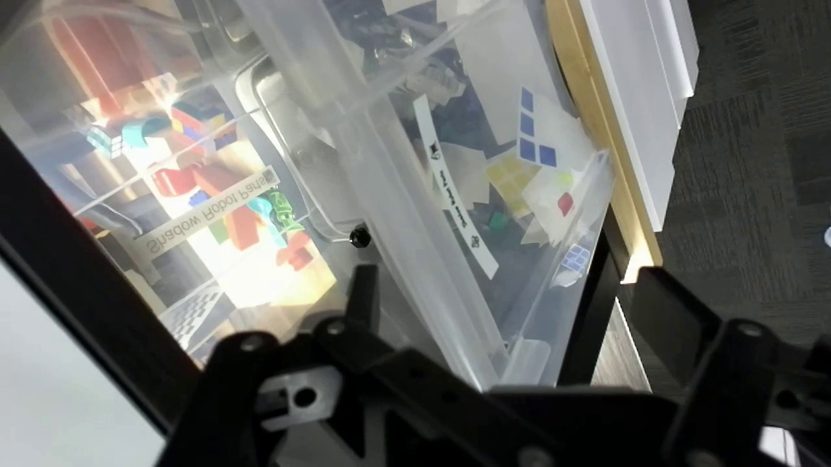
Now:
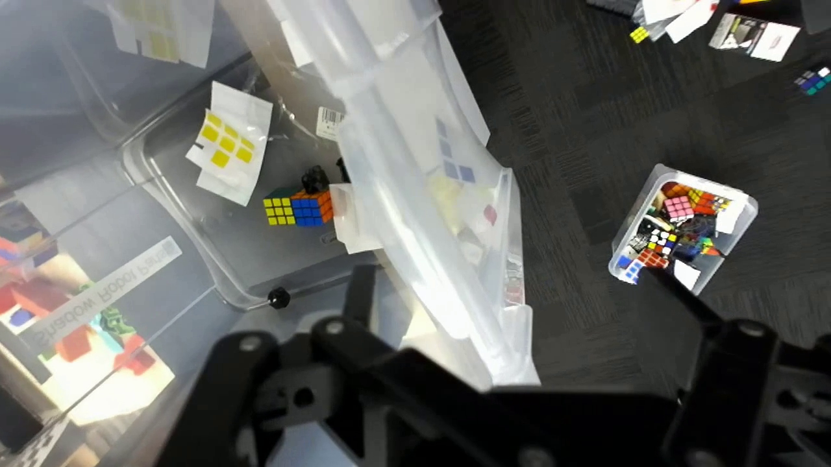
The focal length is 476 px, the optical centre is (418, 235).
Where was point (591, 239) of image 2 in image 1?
[801, 198]
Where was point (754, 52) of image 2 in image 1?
out of view
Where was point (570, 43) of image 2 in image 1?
out of view
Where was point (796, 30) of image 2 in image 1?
out of view
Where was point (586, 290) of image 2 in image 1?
[777, 258]
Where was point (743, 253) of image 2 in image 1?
out of view
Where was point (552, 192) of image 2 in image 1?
[762, 134]
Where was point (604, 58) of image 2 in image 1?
out of view
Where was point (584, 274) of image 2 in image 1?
[780, 239]
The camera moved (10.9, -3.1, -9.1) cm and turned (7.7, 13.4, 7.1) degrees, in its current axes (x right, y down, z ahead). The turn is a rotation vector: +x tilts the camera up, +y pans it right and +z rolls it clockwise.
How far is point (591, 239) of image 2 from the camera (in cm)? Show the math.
Match in image 1: (801, 198)
Lens distortion: small
With the camera's turn undone = (801, 198) rotated by (-7.7, -13.4, -7.1) degrees = (640, 229)
Shift in x = 640 - 591 = 49 px
Pixels from centre = 640 - 418 = 222 px
Depth = (focal length * move right - pixels from centre * move ahead) / shift = (476 * 10.9 - 222 * (-9.1)) / 49 = (5188.4 - (-2020.2)) / 49 = 7208.6 / 49 = 147.1 cm
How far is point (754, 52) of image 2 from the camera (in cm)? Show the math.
Match in image 1: out of view, so can't triangulate
Depth by eye: about 109.7 cm
